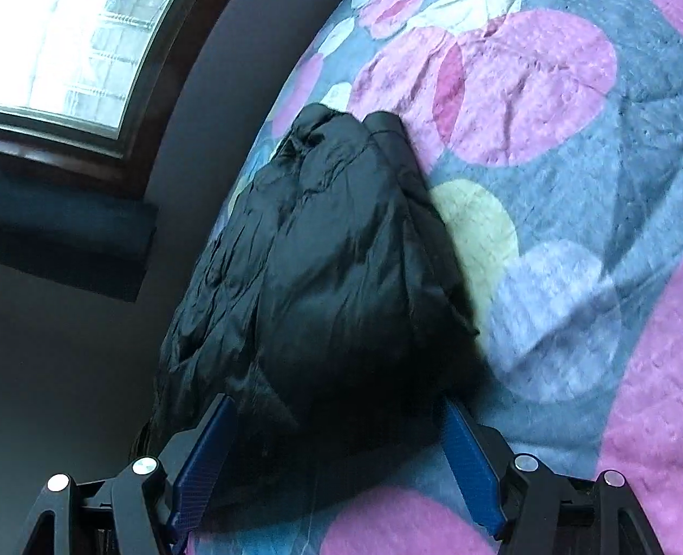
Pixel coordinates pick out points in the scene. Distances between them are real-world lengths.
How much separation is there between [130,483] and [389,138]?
18.7 cm

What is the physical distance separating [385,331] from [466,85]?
0.482 feet

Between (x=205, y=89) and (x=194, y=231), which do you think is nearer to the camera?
(x=205, y=89)

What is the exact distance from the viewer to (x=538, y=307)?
0.324 ft

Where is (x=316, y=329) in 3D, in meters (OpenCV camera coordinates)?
(-0.009, 0.019, 0.119)

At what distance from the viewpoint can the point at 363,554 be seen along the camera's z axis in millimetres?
117

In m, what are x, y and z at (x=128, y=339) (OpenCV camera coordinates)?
(-0.775, 0.205, 1.021)

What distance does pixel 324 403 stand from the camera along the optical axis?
0.12 meters

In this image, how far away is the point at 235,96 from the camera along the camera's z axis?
2.028 ft

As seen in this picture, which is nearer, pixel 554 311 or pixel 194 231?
pixel 554 311

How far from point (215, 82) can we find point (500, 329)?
72.8 centimetres

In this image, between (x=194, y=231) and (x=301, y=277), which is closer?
(x=301, y=277)

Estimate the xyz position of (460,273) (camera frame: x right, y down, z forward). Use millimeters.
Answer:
(49, -2, 132)

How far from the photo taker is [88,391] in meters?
0.98

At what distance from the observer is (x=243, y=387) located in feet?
0.46

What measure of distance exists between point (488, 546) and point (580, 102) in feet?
0.56

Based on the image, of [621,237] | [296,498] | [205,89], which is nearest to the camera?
[621,237]

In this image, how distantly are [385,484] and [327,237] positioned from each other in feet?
0.36

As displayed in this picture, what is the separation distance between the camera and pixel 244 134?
0.68m

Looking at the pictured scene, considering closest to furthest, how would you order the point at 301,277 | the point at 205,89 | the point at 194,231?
the point at 301,277 → the point at 205,89 → the point at 194,231

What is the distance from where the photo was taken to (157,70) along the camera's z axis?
1.844 ft

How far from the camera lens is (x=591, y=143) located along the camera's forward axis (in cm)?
9.0

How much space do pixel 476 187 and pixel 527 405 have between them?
94mm
